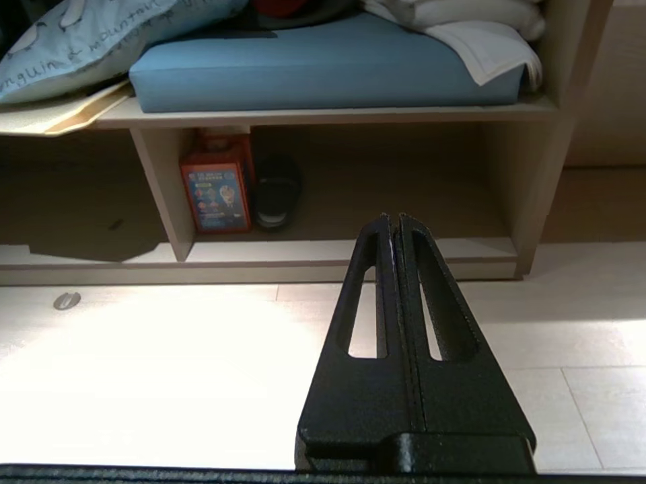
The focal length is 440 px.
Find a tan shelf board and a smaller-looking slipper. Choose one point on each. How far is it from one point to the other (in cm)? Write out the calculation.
Tan shelf board: at (533, 108), depth ≈ 81.2 cm
Smaller-looking slipper: at (280, 177), depth ≈ 116.3 cm
Difference in the image plane ≈ 53.5 cm
Depth difference = 116.3 − 81.2 = 35.1 cm
Straight-line distance = √(difference in the image plane² + depth difference²) = √(53.5² + 35.1²) = 64.0 cm
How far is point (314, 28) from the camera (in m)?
0.892
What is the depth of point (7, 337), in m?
0.963
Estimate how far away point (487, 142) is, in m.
1.224
